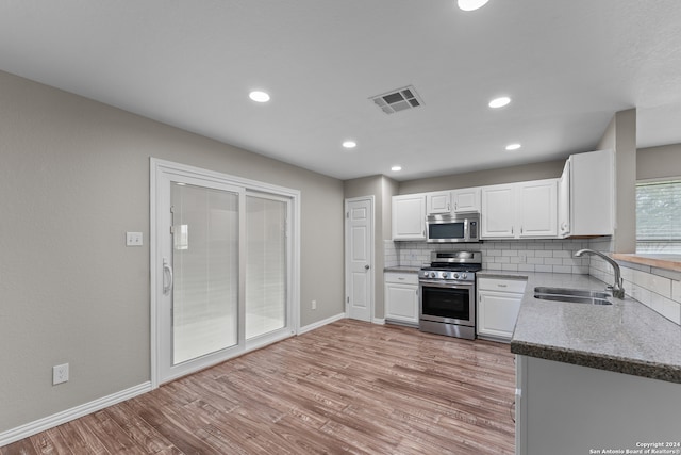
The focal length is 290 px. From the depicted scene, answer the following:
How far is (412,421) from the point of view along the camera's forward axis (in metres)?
2.12

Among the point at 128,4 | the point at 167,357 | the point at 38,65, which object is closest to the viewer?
the point at 128,4

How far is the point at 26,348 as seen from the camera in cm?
196

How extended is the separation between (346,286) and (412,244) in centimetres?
140

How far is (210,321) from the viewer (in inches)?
124

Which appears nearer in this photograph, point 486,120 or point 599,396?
point 599,396

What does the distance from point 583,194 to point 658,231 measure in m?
1.78

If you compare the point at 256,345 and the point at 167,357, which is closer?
the point at 167,357

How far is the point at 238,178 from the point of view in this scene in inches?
134

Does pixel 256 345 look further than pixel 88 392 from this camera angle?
Yes

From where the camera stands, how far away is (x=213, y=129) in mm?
2910

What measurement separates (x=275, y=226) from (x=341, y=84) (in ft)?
7.75

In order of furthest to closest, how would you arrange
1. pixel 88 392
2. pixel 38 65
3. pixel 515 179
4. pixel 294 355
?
pixel 515 179 → pixel 294 355 → pixel 88 392 → pixel 38 65

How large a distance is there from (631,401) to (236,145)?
3.62 m

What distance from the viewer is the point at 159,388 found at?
103 inches

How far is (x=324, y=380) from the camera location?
8.99 feet

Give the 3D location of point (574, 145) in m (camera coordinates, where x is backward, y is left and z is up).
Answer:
(-3.36, -2.73, 0.96)

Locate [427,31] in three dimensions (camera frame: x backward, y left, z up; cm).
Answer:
(-156, -47, 106)

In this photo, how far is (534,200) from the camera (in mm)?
3863

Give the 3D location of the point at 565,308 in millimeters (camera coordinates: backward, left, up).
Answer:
(-1707, -1339, -481)

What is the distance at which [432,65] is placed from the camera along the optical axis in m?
1.87

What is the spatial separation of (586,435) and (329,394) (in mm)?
1884

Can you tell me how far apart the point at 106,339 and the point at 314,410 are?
5.82 ft
